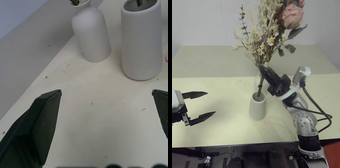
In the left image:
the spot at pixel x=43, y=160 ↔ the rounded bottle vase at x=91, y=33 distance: 26.6 cm
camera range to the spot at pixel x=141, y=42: 20.7 cm
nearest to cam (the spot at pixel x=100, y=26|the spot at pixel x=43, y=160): The spot at pixel x=43, y=160
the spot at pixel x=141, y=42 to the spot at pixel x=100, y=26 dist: 11.4 cm
